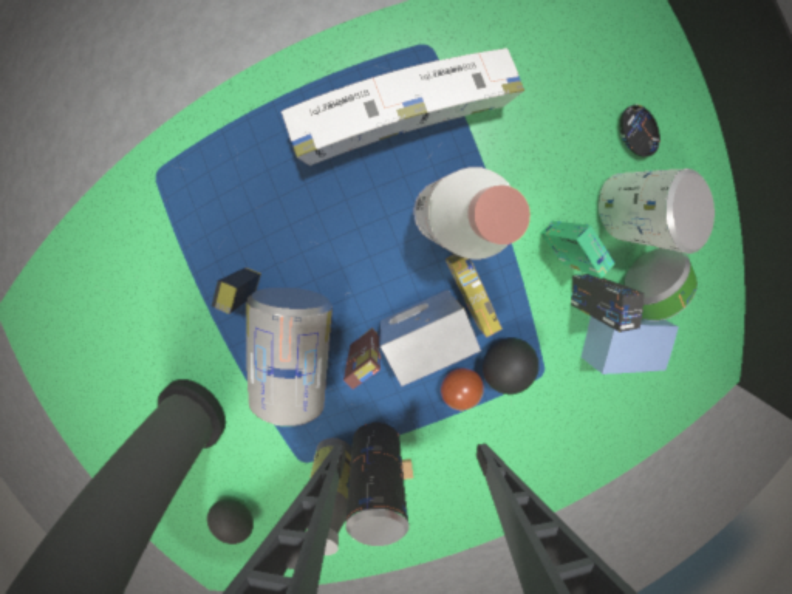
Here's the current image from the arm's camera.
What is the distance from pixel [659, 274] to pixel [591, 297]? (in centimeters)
8.7 centimeters
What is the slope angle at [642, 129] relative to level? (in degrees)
2 degrees
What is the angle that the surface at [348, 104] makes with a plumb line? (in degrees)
90 degrees
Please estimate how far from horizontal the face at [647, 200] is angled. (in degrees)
90 degrees
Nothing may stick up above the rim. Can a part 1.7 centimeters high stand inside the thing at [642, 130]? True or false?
false
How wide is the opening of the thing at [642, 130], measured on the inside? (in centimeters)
5.9 centimeters
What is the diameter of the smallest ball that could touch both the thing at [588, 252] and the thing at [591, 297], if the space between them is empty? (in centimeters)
1.6 centimeters
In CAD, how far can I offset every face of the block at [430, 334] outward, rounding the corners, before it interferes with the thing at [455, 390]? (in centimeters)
3.4 centimeters
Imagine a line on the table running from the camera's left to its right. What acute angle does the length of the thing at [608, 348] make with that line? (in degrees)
5 degrees
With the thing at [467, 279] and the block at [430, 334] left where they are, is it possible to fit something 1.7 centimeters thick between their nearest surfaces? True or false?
false
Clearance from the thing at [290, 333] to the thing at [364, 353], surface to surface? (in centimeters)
1.8 centimeters
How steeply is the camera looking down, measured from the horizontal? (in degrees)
75 degrees
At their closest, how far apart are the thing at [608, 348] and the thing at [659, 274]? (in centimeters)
0.6 centimeters
